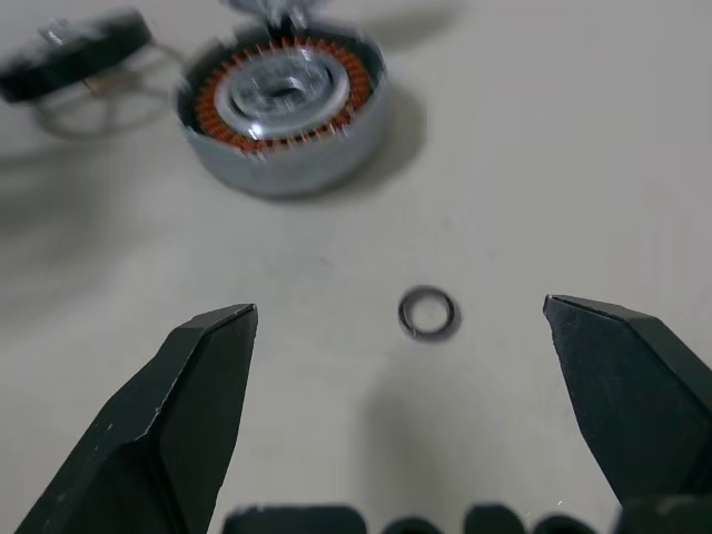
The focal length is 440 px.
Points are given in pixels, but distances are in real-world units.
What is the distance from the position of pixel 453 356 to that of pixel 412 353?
1.4cm

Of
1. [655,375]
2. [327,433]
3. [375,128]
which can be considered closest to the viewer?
[655,375]

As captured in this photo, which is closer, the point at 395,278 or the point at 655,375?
the point at 655,375

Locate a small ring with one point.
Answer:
(428,313)

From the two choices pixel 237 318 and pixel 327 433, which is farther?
pixel 327 433

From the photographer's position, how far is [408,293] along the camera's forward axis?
16.7 cm

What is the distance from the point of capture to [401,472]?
135 mm

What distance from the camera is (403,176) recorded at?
7.86 inches

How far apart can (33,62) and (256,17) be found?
4.23 inches

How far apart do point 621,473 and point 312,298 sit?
115mm

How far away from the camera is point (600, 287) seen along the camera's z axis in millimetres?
161

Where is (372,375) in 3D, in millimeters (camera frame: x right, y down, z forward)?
(8, 38, 153)

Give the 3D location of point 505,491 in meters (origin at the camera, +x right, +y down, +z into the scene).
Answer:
(0.045, 0.065, 0.127)

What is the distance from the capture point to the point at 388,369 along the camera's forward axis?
0.153 metres

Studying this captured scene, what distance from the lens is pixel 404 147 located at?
8.26 inches

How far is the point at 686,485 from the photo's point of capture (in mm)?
62

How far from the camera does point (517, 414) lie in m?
0.139

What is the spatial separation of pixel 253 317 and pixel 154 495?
0.044 m
